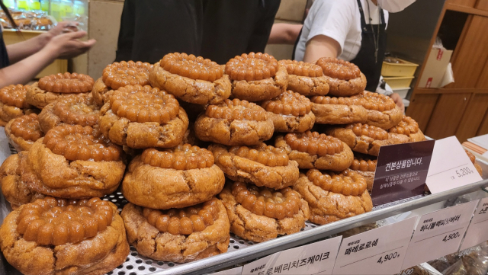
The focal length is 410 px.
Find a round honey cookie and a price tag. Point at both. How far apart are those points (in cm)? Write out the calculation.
Round honey cookie: pixel (178, 231), depth ≈ 31.9 cm
Price tag: pixel (438, 233), depth ≈ 40.2 cm
Offset across the image ≈ 24.1 cm
Depth offset = 40.2 - 31.9 = 8.3 cm
Distance = √(offset across the image² + depth offset²) = √(24.1² + 8.3²) = 25.5 cm
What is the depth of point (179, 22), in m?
0.486
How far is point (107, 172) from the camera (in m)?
0.325
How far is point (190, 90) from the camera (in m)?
0.352
